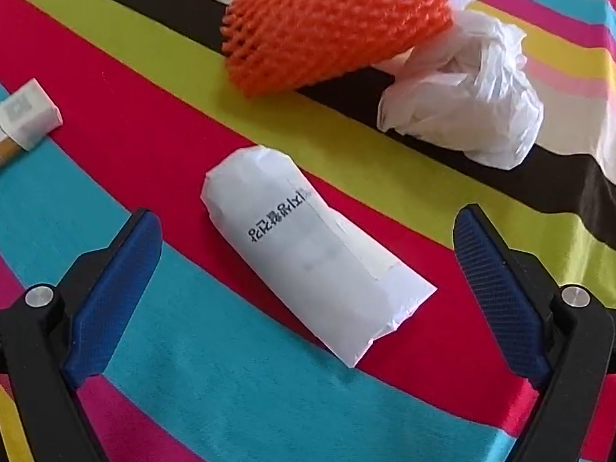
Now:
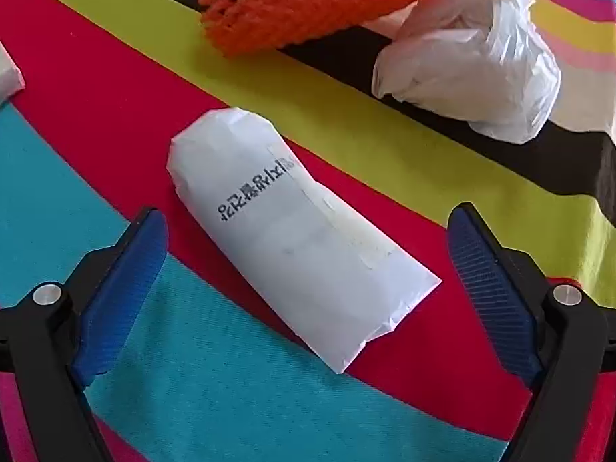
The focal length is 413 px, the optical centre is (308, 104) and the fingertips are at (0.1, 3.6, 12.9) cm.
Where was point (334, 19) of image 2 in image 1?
[343, 63]
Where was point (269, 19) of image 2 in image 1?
[286, 64]
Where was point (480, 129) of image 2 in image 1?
[474, 157]
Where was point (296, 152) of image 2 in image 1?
[312, 182]
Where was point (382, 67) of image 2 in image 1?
[385, 104]
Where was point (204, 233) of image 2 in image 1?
[235, 252]
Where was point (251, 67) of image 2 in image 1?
[270, 106]
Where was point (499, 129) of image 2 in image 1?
[490, 156]
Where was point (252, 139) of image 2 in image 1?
[276, 173]
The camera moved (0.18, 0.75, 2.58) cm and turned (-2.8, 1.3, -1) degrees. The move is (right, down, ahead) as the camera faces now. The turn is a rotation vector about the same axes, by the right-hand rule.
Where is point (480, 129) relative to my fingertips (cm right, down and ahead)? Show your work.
In image 1: (474, 157)
Lens distortion: small
With the camera's turn undone = (474, 157) rotated by (2.8, -1.3, 1) degrees = (462, 139)
Disparity in x = 462 - 480 = -18 px
Pixels from centre = 462 - 308 = 154 px
Depth = (focal length * move right - pixels from centre * move ahead) / disparity = (413 * 0.18 - 154 * 2.58) / (-18) = (74.34 - 397.32) / (-18) = -322.98 / (-18) = 17.9 cm
Right of the camera: about 8.0 cm
Down from the camera: about 1.2 cm
From the fingertips = (right, down, depth) - fingertips = (8.0, 1.2, 17.9) - (0.1, 3.6, 12.9) = (7.9, -2.4, 5.0) cm
Between the fingers? no
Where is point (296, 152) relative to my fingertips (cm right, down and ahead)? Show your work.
In image 1: (312, 182)
Lens distortion: small
With the camera's turn undone = (312, 182) rotated by (2.8, -1.3, 1) degrees = (301, 161)
Disparity in y = 161 - 152 = 9 px, too small to triangulate
Depth by eye: about 16.9 cm
Right of the camera = (x - centre x) * depth / focal length = (296 - 308) * 16.9 / 413 = -0.5 cm
Down from the camera = (y - centre y) * depth / focal length = (152 - 104) * 16.9 / 413 = 2.0 cm
From the fingertips = (right, down, depth) - fingertips = (-0.5, 2.0, 16.9) - (0.1, 3.6, 12.9) = (-0.6, -1.6, 4.0) cm
Between the fingers? no
